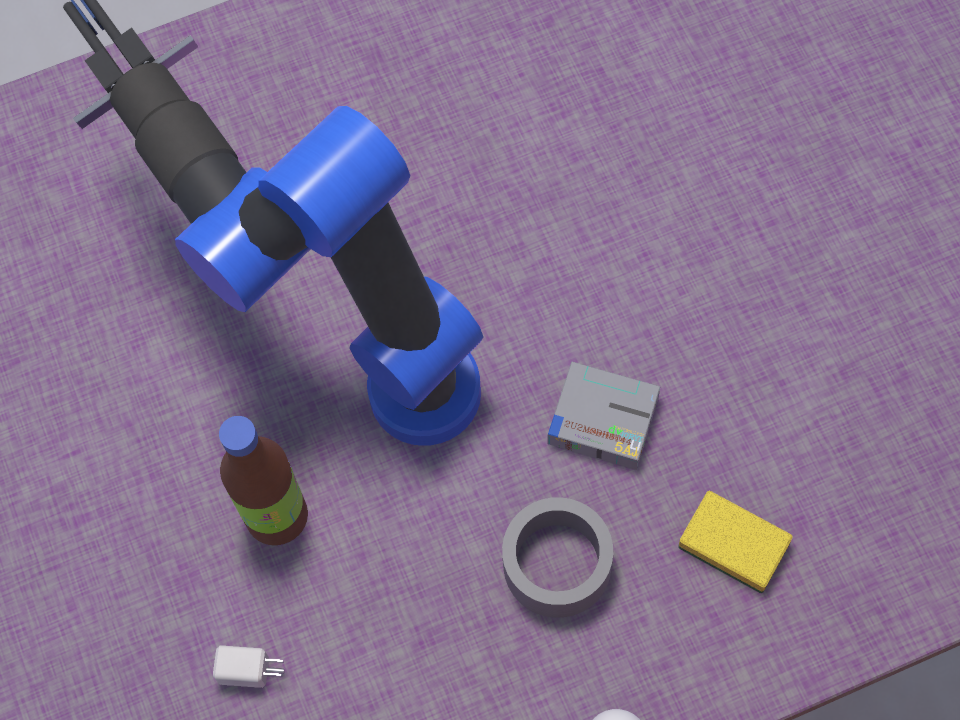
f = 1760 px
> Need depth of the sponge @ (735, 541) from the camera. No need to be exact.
1.6 m
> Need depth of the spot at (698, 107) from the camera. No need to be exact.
1.8 m
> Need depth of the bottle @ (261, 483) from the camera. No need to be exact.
1.5 m
